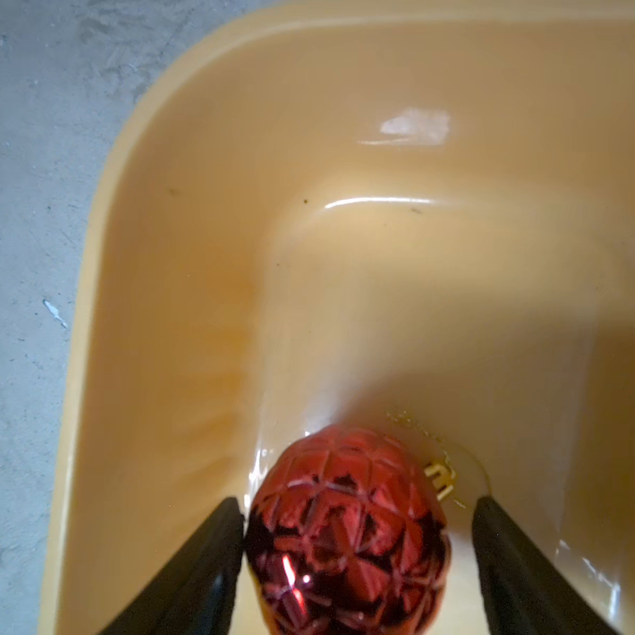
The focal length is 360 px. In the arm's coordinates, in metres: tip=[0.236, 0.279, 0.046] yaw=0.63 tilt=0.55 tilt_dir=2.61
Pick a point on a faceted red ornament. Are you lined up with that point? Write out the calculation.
Faceted red ornament: at (345, 536)
Going straight down, the gripper lands at: (358, 520)
Offset right in the image ≈ 0.001 m
Offset up in the image ≈ 0.004 m
Image right, in the arm's axes = (cos(yaw), sin(yaw)) = (cos(0.63), sin(0.63)) = (0.808, 0.589)
Image up, in the arm's axes = (-sin(yaw), cos(yaw)) = (-0.589, 0.808)
Move = offset right * image right + offset up * image up = 0.001 * (0.808, 0.589) + 0.004 * (-0.589, 0.808) = (-0.002, 0.004) m
Goal = tip + move = (0.236, 0.279) + (-0.002, 0.004) = (0.234, 0.283) m
Distance to move = sqrt((-0.002)^2 + 0.004^2) = 0.004 m
Lined up (within 0.02 m)? 0.004 < 0.02, so yes
